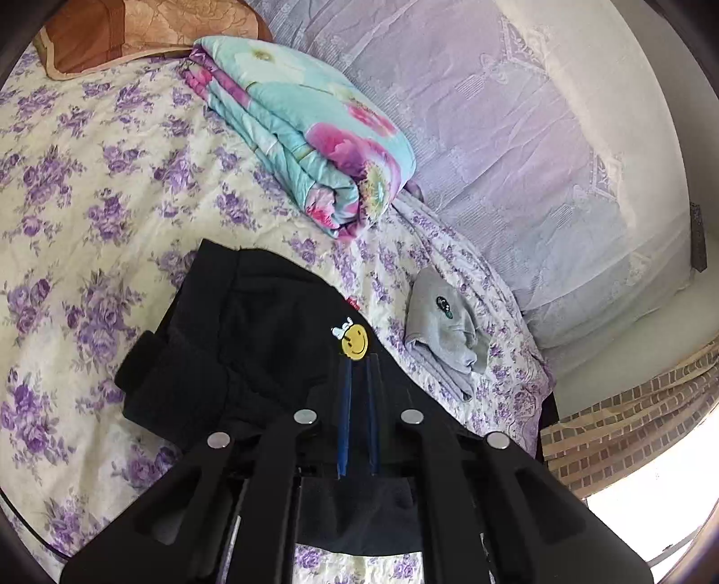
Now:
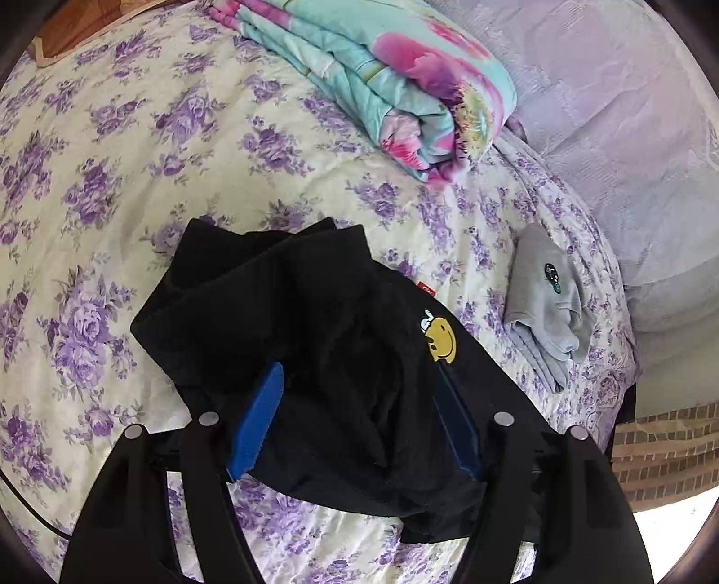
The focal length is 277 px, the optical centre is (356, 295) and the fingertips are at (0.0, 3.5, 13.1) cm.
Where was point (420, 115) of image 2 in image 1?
[335, 188]
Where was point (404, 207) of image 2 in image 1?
[321, 256]
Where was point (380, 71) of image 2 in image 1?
[309, 153]
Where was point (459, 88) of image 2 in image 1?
[364, 167]
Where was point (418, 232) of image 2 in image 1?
[331, 274]
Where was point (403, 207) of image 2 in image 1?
[321, 256]
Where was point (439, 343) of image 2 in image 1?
[354, 342]
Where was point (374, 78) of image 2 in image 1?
[304, 159]
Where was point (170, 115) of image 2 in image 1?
[164, 169]
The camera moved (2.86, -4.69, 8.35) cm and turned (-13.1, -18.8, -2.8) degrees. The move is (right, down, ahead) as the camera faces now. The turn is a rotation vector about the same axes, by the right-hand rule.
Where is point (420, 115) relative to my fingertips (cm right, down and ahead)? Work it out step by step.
Match in image 1: (335, 188)
Lens distortion: too large to triangulate
Estimated depth ≈ 22.1 cm
Right of the camera ≈ 6.2 cm
Down from the camera ≈ -17.3 cm
Offset = (right, down, depth) - fingertips = (6.2, -17.3, 22.1) - (0.0, 3.5, 13.1) = (6.2, -20.8, 9.0) cm
Between the fingers? no
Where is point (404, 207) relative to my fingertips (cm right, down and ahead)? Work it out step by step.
Match in image 1: (321, 256)
Lens distortion: too large to triangulate
Estimated depth ≈ 24.1 cm
Right of the camera ≈ 4.4 cm
Down from the camera ≈ -8.0 cm
Offset = (right, down, depth) - fingertips = (4.4, -8.0, 24.1) - (0.0, 3.5, 13.1) = (4.4, -11.5, 11.0) cm
Between the fingers? no
